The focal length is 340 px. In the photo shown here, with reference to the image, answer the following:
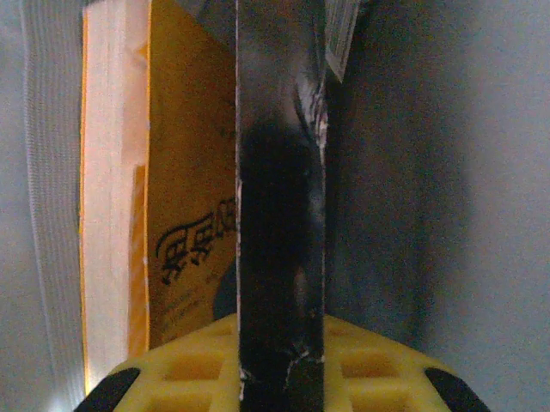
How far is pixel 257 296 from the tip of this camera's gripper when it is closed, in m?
0.046

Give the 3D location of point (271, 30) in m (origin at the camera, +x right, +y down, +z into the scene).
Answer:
(0.000, -0.027, 0.052)

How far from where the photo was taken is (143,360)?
0.067 m

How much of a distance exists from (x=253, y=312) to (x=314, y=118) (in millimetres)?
32

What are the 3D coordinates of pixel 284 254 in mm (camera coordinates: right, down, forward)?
(2, 7, 53)

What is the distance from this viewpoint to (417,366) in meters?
0.064

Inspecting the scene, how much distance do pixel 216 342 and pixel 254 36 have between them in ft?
0.198

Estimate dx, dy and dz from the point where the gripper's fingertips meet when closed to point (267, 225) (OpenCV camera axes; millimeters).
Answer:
(-2, -32, -41)

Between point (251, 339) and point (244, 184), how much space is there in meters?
0.024

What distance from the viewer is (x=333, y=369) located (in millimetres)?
64

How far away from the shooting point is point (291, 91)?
52 millimetres

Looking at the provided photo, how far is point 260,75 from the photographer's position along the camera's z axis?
2.03 inches

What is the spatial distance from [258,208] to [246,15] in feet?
0.097

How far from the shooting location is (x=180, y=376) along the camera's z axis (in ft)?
0.224

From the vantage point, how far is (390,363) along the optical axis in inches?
2.65

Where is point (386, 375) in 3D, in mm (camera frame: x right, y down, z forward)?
(23, 34, 68)

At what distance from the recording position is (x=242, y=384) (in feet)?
0.175

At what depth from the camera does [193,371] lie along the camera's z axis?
0.070 meters
